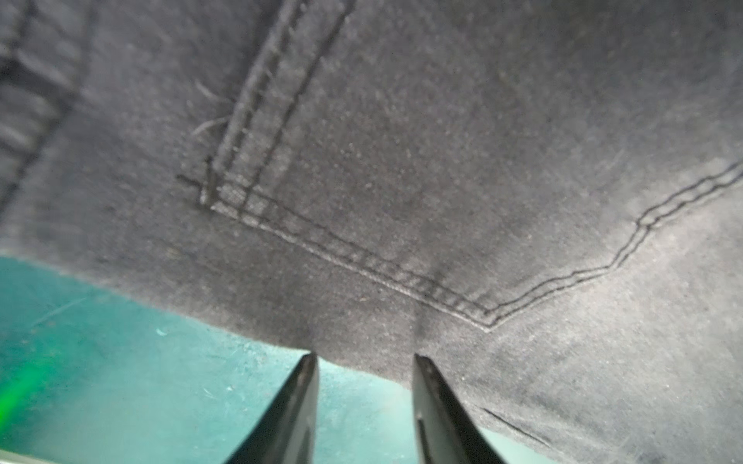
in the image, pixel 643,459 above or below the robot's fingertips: Below.
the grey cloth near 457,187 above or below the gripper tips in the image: Above.
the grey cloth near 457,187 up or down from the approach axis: Up.
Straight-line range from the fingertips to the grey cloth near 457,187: 7.0cm.
